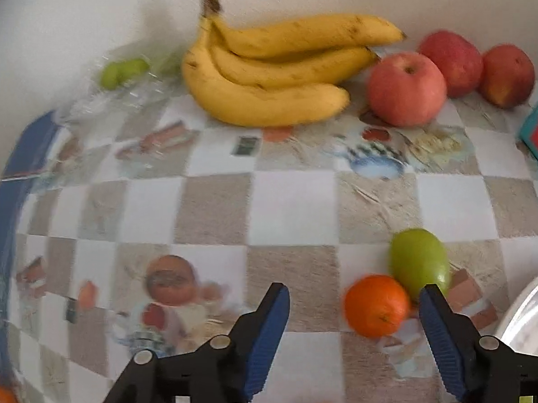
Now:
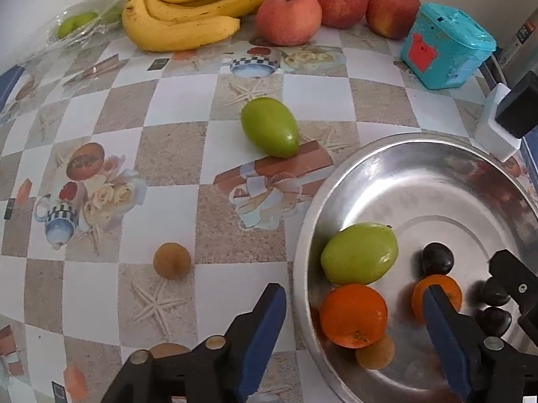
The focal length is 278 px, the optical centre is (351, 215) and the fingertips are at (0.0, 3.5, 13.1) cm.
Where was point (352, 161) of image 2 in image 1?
[518, 306]
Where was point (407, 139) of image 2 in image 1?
out of view
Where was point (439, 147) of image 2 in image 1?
out of view
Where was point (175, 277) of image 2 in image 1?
out of view
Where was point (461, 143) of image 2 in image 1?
out of view
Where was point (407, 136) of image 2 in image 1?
out of view
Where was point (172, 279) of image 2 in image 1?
out of view
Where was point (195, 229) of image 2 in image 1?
[342, 382]
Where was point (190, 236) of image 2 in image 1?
[337, 390]
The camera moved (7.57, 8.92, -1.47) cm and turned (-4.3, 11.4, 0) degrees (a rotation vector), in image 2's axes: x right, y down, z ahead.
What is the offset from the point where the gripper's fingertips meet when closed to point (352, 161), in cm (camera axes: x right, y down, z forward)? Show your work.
Same point in image 1: (518, 306)
Lens distortion: too large to triangulate
Estimated depth ≈ 19.2 cm
Right of the camera = (x − centre x) × depth / focal length = (352 − 351) × 19.2 / 278 = 0.1 cm
Down from the camera = (y − centre y) × depth / focal length = (161 − 215) × 19.2 / 278 = -3.7 cm
Offset = (right, down, depth) − fingertips = (0.1, -3.7, 19.2) − (0.0, 3.5, 13.1) = (0.1, -7.2, 6.1) cm
Is that point where the fingertips would close? no
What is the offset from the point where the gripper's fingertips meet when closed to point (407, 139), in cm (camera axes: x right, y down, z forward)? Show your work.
Same point in image 1: out of view, so can't triangulate
Estimated depth ≈ 21.3 cm
Right of the camera ≈ 4.5 cm
Down from the camera ≈ -6.0 cm
Offset = (right, down, depth) − fingertips = (4.5, -6.0, 21.3) − (0.0, 3.5, 13.1) = (4.5, -9.5, 8.2) cm
Is that point where the fingertips would close? no
